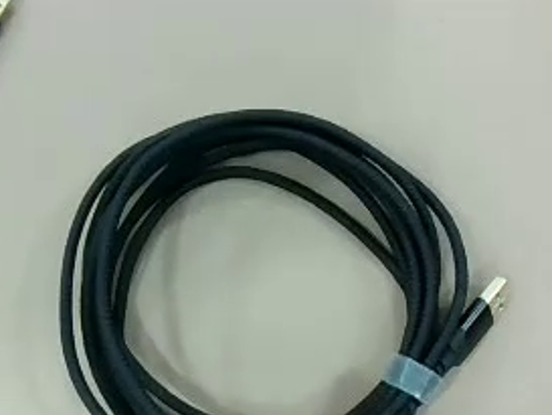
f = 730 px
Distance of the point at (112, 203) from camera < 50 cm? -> Yes
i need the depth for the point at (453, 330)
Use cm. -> Roughly 24 cm
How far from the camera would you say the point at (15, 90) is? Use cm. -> Roughly 28 cm
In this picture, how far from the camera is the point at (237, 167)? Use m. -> Roughly 0.26 m
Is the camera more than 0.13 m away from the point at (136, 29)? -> Yes
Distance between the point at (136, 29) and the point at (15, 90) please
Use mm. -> Roughly 54 mm
